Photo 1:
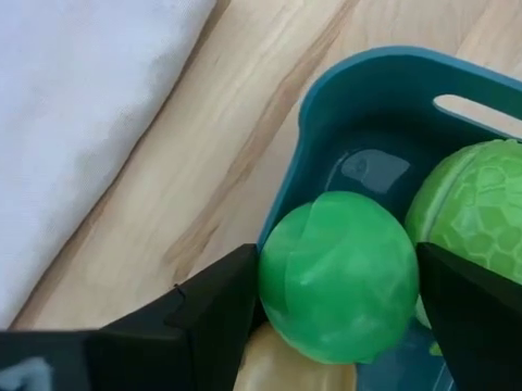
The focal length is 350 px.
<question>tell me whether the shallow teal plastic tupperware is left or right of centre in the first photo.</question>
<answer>Right</answer>
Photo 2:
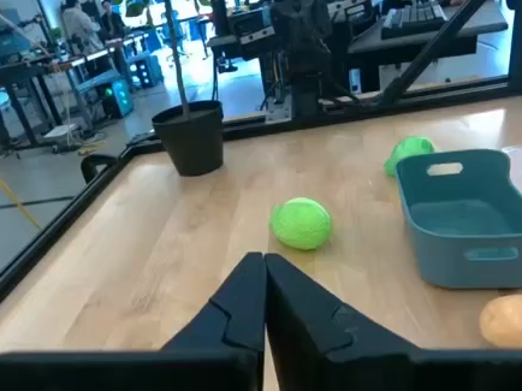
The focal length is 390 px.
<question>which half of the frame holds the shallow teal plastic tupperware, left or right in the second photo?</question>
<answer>Right</answer>
